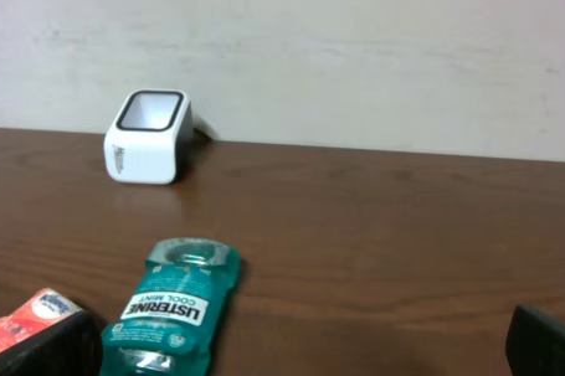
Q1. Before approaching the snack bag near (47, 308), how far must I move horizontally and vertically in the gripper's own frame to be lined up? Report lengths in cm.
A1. Left by 18 cm, then down by 11 cm.

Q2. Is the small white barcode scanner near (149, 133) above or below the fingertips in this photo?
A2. Above.

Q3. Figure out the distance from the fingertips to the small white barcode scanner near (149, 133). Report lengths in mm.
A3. 435 mm.

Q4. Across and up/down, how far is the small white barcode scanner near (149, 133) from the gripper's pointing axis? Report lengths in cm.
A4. Left by 18 cm, then down by 5 cm.

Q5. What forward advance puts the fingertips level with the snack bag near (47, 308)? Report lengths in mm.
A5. 150 mm.

